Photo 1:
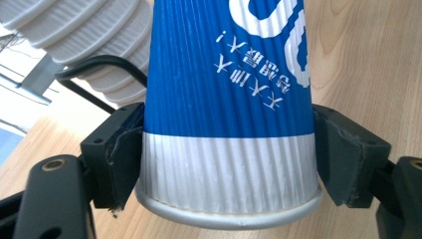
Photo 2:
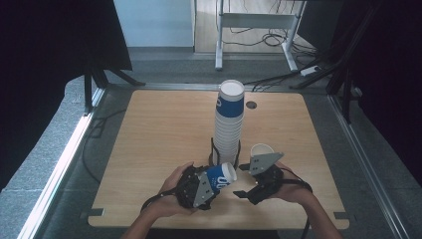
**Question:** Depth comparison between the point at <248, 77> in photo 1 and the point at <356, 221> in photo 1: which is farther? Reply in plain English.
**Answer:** Of the two, the point at <248, 77> in photo 1 and the point at <356, 221> in photo 1, the farther is the point at <356, 221> in photo 1.

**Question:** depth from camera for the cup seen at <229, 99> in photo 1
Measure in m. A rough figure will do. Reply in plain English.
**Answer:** The photo places the cup seen at <229, 99> in photo 1 at a depth of 0.06m.

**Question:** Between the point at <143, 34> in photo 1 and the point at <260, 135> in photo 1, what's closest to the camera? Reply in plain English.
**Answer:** Between the point at <143, 34> in photo 1 and the point at <260, 135> in photo 1, the one closer to the camera is the point at <260, 135> in photo 1.

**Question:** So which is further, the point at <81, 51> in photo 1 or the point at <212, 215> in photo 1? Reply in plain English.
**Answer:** Seen from the camera, of the point at <81, 51> in photo 1 and the point at <212, 215> in photo 1 the further one is the point at <81, 51> in photo 1.

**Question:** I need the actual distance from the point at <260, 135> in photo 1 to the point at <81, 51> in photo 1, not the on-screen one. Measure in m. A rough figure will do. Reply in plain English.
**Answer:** The actual distance between the point at <260, 135> in photo 1 and the point at <81, 51> in photo 1 is close to 0.12m.

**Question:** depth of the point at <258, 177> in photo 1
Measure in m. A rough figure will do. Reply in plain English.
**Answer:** The point at <258, 177> in photo 1 has a depth from the camera of 0.06m.

